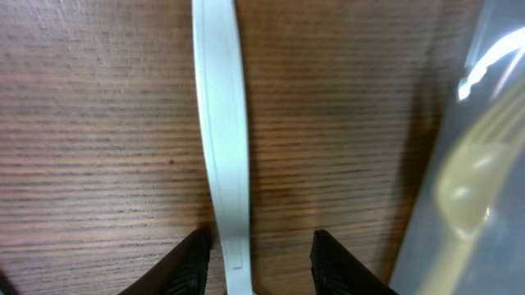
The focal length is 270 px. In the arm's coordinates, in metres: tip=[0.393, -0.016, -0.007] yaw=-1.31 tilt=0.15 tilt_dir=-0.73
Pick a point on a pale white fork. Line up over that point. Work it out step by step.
Pale white fork: pixel (486, 152)
Going straight down, the gripper lands at: (258, 232)
Error right in the image ~ 0.084 m
Error up in the image ~ 0.029 m
Image right, in the arm's axes = (cos(yaw), sin(yaw)) = (cos(-1.31), sin(-1.31)) = (0.258, -0.966)
Image up, in the arm's axes = (-sin(yaw), cos(yaw)) = (0.966, 0.258)
Move = error right * image right + error up * image up = 0.084 * (0.258, -0.966) + 0.029 * (0.966, 0.258) = (0.050, -0.074) m
Target = tip + move = (0.393, -0.016) + (0.050, -0.074) = (0.443, -0.090) m
Length of the move = sqrt(0.050**2 + (-0.074)**2) = 0.089 m
Already lined up (within 0.02 m)? 0.089 >= 0.02, so no
